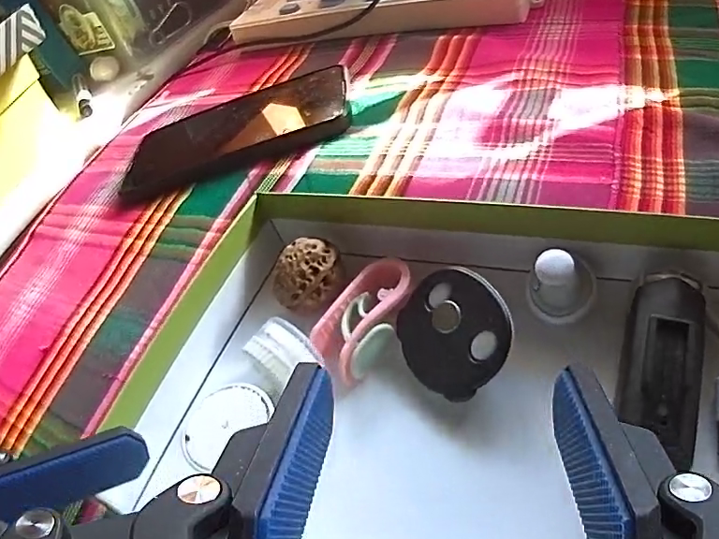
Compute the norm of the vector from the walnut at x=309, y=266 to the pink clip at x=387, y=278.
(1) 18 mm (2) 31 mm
(2) 31 mm
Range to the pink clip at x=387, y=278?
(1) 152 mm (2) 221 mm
(2) 221 mm
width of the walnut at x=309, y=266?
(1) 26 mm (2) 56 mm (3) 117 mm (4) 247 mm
(1) 26 mm
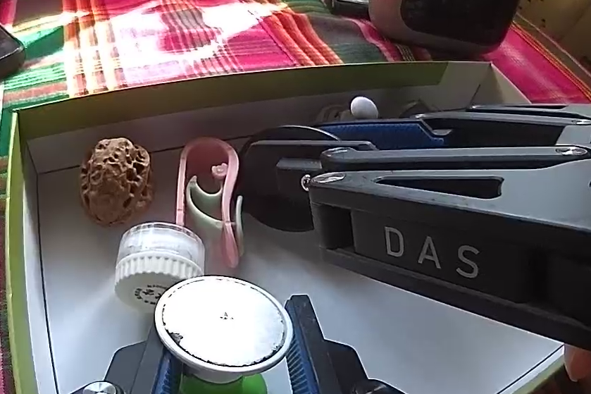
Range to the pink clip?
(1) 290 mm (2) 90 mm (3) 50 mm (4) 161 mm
(4) 161 mm
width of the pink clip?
19 mm
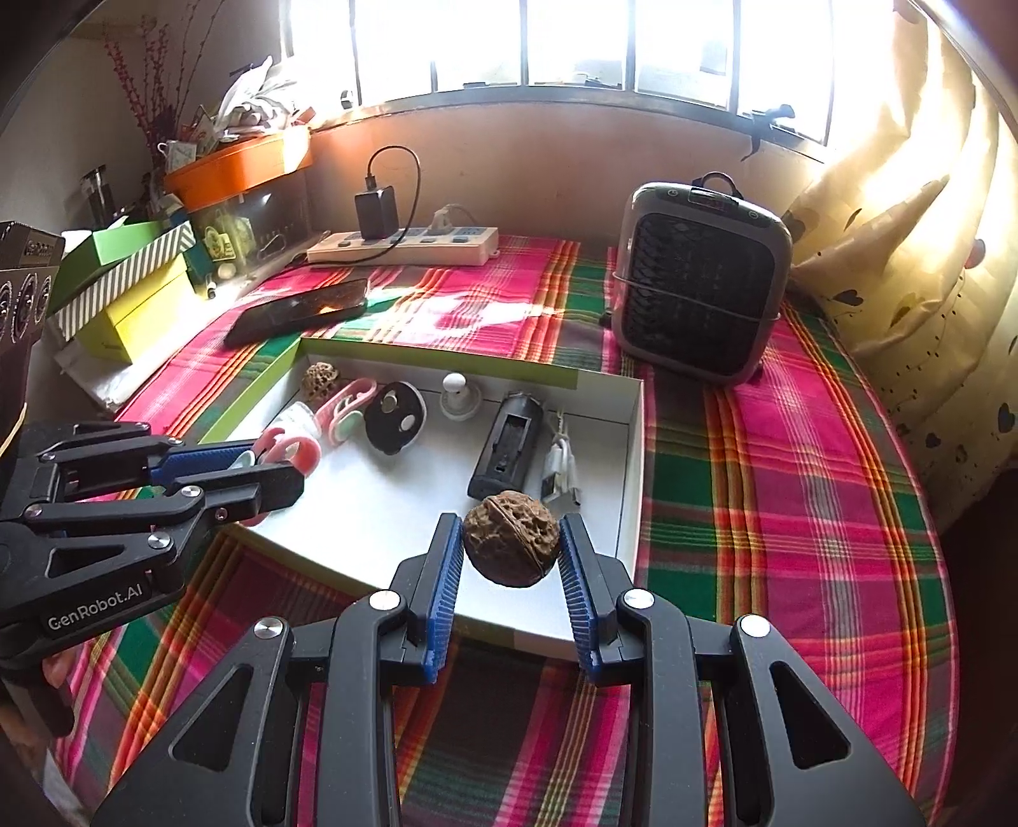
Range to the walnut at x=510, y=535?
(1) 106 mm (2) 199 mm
(1) 106 mm
